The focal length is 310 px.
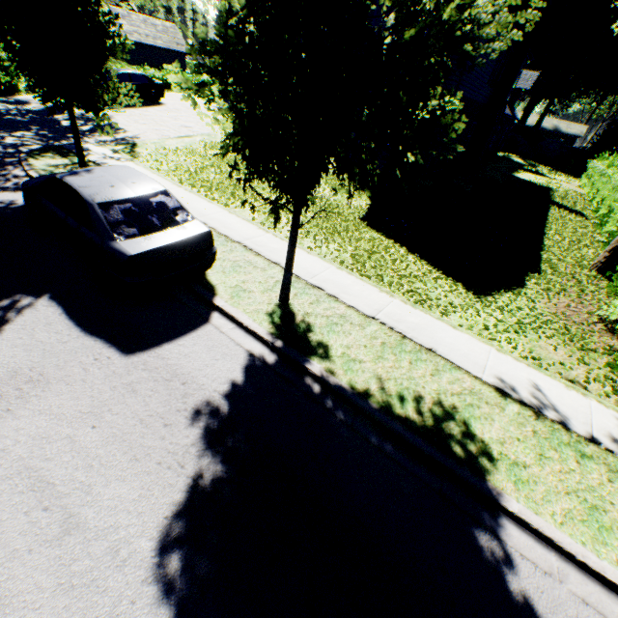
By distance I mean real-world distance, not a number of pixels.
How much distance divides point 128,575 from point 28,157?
497 inches

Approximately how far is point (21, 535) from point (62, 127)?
673 inches

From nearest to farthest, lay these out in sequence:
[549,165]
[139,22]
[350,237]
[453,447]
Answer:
[453,447] → [350,237] → [139,22] → [549,165]

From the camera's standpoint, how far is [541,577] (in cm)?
336

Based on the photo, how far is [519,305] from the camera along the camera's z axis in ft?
26.6

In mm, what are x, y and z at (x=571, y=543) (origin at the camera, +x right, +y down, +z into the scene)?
(3052, 2726, 3598)

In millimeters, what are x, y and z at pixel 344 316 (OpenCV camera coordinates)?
(720, 148, 6312)

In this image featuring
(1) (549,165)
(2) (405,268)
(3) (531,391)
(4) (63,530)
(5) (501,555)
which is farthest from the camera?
(1) (549,165)

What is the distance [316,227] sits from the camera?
10016mm

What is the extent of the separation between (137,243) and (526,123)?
9005cm

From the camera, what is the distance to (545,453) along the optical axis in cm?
454

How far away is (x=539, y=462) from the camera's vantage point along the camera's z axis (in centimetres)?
440

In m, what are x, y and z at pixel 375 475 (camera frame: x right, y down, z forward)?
(0.84, 2.11, 3.92)

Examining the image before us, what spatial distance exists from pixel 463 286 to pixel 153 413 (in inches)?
314

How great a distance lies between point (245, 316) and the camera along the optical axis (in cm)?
573

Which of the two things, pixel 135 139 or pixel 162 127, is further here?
pixel 162 127

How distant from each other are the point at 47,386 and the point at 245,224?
20.6 ft

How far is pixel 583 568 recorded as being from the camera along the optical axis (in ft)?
11.5

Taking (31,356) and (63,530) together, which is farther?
(31,356)

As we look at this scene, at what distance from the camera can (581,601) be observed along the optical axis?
3.26 meters

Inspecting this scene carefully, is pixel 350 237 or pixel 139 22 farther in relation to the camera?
pixel 139 22

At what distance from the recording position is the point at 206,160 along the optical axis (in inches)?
514

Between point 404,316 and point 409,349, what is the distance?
107cm
